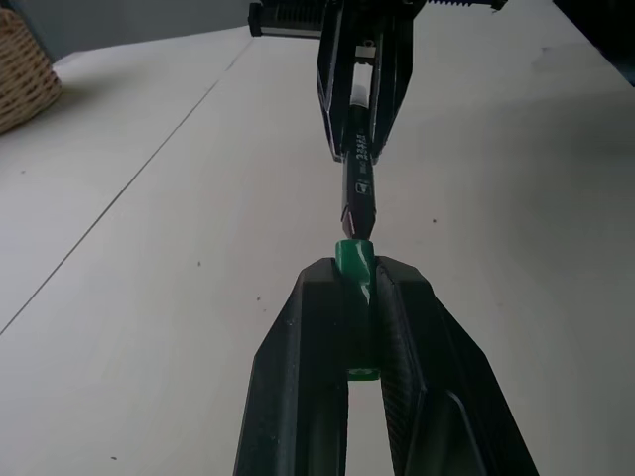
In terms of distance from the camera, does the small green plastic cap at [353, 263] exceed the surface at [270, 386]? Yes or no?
Yes
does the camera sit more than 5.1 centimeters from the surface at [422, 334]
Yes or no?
Yes
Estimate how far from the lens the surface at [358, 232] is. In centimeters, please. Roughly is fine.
12
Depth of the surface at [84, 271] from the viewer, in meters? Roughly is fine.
0.24
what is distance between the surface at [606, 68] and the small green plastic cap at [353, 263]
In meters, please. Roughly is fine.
0.35
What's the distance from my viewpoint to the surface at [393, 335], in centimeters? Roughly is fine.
7
